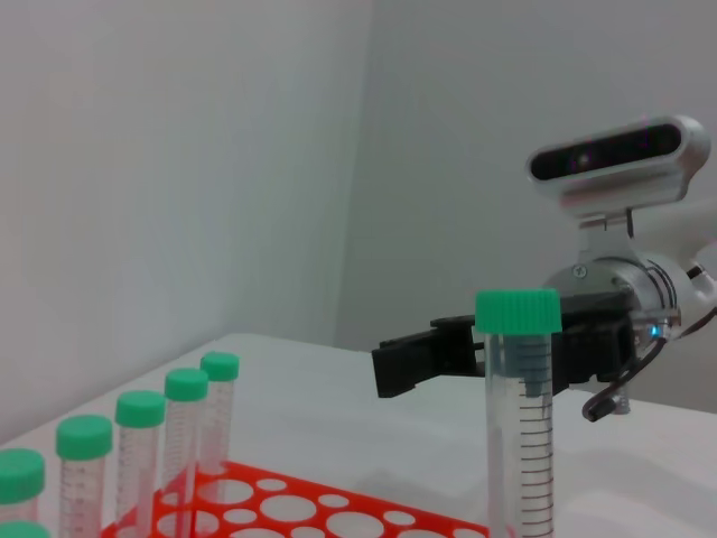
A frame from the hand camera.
<question>How far is the spot at x=233, y=154 beyond the spot at x=131, y=73 as seen from the camera? Give it in mm. Digits only.</question>
<answer>157</answer>
<question>I want to know how far the spot at x=120, y=359 is from the camera. Give it in mm. Digits only.</question>
<answer>556</answer>
<question>Depth reading at the spot at x=474, y=148? Give it in mm. Digits only.</question>
<answer>944</answer>
<question>distance camera the spot at x=298, y=238
Give it in mm. Digits only.</question>
<answer>850</answer>
<question>What's the length of the vector from the spot at x=474, y=148 to the spot at x=232, y=191? Give it in mm. Digits only.</question>
<answer>400</answer>
